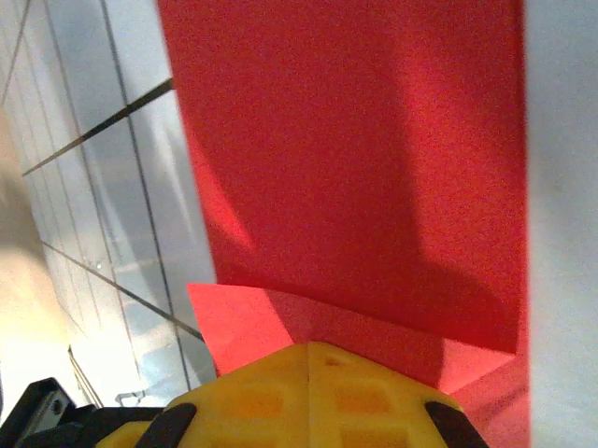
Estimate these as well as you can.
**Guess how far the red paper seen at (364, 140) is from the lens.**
71 mm

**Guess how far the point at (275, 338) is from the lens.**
104 mm

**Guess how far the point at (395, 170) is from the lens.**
67 mm

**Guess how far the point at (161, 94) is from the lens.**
133 mm

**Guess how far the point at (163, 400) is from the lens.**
234 mm

